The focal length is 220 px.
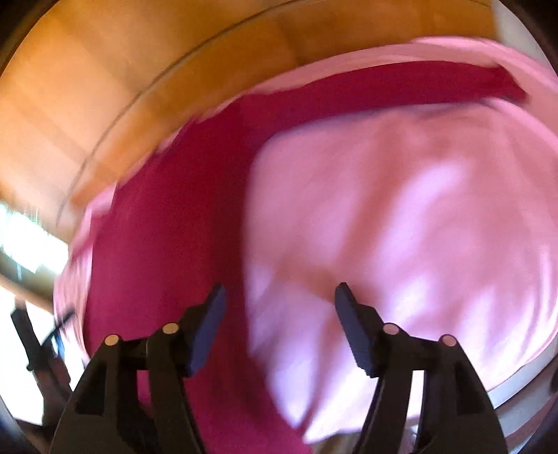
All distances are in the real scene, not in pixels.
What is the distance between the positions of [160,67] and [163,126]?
18.3cm

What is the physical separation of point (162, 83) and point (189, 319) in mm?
559

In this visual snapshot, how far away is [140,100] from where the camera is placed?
403 mm

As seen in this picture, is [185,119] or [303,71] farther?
[185,119]

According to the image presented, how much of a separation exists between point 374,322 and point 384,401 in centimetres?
3.7

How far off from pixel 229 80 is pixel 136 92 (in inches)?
9.98

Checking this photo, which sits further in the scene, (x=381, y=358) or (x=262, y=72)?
(x=262, y=72)

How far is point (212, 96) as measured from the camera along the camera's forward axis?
43.9cm

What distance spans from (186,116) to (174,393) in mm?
598

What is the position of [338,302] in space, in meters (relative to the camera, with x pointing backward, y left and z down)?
(-0.096, -0.029, 0.034)

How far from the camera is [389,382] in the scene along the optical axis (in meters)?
0.05

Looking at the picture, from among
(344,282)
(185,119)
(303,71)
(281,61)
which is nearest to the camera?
(344,282)

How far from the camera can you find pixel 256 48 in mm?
346

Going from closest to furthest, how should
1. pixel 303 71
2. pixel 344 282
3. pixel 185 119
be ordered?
pixel 344 282
pixel 303 71
pixel 185 119

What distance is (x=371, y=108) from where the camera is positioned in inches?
6.12

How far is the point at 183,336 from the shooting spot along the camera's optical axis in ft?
0.23

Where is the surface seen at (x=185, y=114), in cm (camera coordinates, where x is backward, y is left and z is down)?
(-47.0, 24.6, -31.0)

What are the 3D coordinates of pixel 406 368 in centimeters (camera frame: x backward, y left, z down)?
(-5.0, -4.2, 4.5)

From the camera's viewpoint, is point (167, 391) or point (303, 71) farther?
point (303, 71)

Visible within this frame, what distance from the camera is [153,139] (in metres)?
0.52

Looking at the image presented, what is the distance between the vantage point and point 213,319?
9.3cm

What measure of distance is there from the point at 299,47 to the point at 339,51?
0.09 meters

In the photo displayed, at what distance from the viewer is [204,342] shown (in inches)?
3.13
